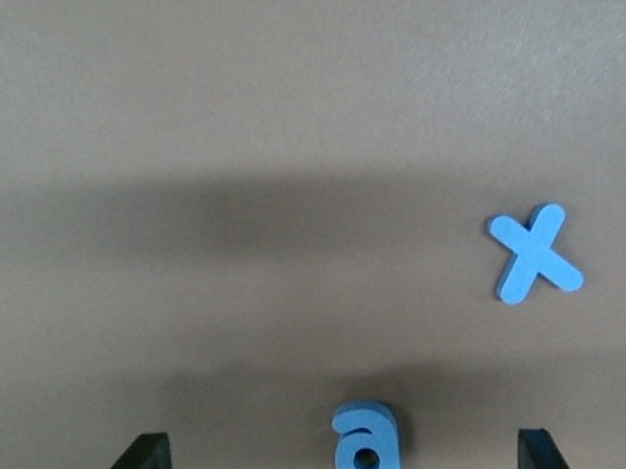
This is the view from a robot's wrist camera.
What's the range from the camera to the surface at x=121, y=72?
1. 21 cm 2. 44 cm

1

farther from camera: the surface at x=625, y=17 than the surface at x=96, y=264?
1. No 2. Yes

1

Which sits further from the lens, the surface at x=140, y=111 or the surface at x=581, y=29?
1. the surface at x=581, y=29 2. the surface at x=140, y=111

2

Guess how far the surface at x=192, y=253 is from the lens.
1. 42 cm 2. 12 cm 3. 22 cm

3

Find the real distance, not the image one, between the surface at x=192, y=253 and the surface at x=581, y=29.
1. 29 cm 2. 15 cm

2

Tell me how far it is between the surface at x=96, y=264 and the surface at x=121, y=72.
1. 7 cm 2. 2 cm 3. 4 cm

1

Estimate the true distance between the surface at x=625, y=17 and the surface at x=140, y=111.
1. 34 cm 2. 4 cm 3. 17 cm 4. 8 cm

3

Depth of the surface at x=261, y=350 from the viewer?
1. 22 cm 2. 38 cm 3. 13 cm

1

